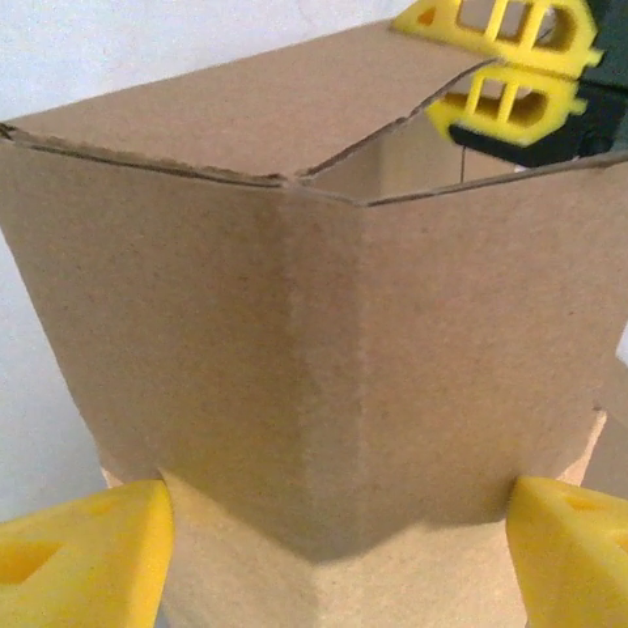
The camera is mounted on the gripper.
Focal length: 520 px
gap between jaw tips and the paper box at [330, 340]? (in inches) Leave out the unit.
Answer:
2.0
